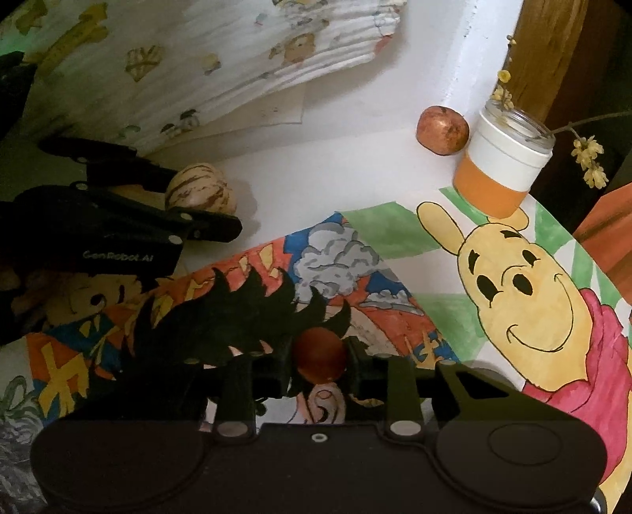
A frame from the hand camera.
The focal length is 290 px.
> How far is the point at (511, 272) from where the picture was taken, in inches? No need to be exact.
~9 in.
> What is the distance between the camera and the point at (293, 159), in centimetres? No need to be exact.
~28 cm.
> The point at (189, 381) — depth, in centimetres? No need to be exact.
~7 cm.
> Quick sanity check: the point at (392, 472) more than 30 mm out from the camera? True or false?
True.
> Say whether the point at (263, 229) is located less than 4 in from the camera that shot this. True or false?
False.
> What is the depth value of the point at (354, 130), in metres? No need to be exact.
~0.32 m.
